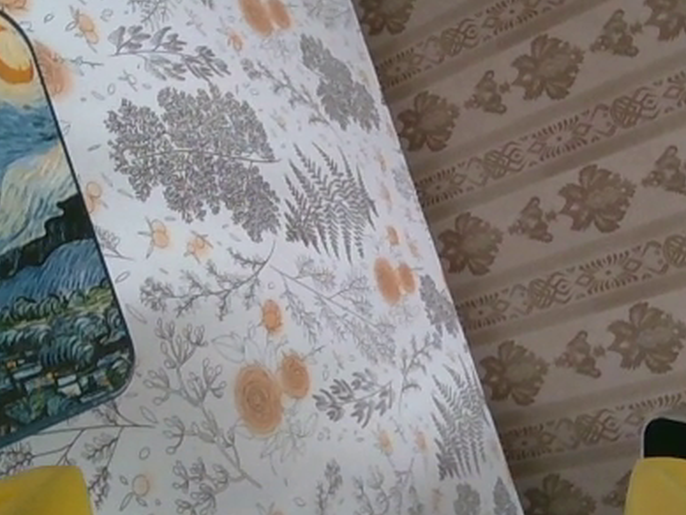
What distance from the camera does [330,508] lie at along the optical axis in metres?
0.407

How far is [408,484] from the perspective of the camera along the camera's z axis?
19.47 inches

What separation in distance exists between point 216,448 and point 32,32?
0.221 meters

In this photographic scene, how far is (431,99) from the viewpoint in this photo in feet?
2.435

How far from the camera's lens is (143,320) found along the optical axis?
328mm

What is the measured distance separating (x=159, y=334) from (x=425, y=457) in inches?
10.76

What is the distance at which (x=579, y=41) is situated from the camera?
66.8 centimetres

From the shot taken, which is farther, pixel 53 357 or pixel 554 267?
pixel 554 267

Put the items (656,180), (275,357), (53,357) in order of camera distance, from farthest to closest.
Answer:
(656,180)
(275,357)
(53,357)

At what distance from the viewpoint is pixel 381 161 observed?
0.651 metres

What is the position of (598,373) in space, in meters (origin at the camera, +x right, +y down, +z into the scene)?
(0.250, 0.113, 0.672)

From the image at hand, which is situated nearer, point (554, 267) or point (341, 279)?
point (341, 279)

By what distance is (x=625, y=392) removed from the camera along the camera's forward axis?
0.661m

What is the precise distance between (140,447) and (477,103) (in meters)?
0.535

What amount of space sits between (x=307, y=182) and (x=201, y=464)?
0.243 meters

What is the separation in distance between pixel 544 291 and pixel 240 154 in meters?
0.379

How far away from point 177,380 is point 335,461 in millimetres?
136

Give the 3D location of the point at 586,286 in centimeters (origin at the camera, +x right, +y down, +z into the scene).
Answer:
(23.9, 2.9, 67.5)

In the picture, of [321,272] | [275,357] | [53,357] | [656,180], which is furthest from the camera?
[656,180]

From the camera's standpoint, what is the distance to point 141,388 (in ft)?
1.032

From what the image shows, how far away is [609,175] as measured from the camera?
660 mm

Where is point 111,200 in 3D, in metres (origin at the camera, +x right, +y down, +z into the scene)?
(-0.113, -0.028, 0.335)

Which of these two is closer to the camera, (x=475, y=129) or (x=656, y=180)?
(x=656, y=180)
